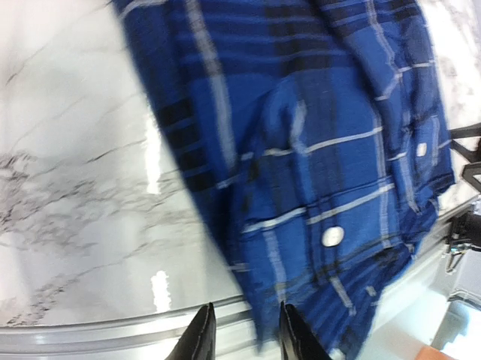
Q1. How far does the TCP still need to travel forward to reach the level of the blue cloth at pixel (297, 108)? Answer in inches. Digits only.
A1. 2.3

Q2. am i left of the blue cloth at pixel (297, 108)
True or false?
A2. True

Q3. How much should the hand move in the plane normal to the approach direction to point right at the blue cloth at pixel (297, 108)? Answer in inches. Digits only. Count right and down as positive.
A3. (0.9, -2.8)

